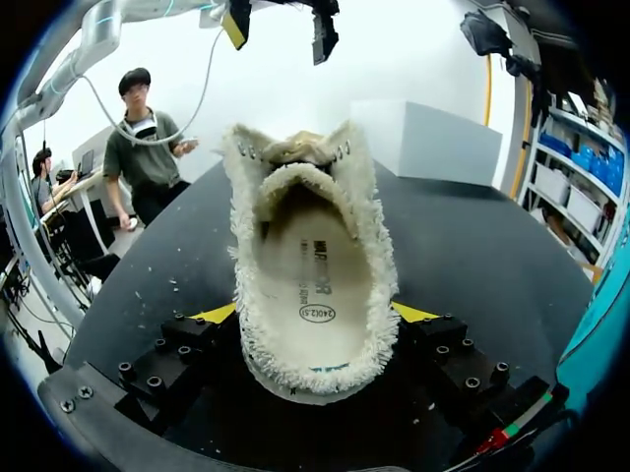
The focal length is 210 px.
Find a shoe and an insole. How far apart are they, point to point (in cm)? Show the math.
Shoe: pixel (313, 255), depth: about 13.3 cm
Insole: pixel (316, 280), depth: about 11.5 cm
Offset across the image: about 1.3 cm
Depth offset = 13.3 - 11.5 = 1.8 cm
Total distance = sqrt(offset across the image^2 + depth offset^2) = sqrt(1.3^2 + 1.8^2) = 2.2 cm
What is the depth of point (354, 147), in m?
0.11
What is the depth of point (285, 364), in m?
0.06
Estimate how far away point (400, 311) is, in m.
0.09
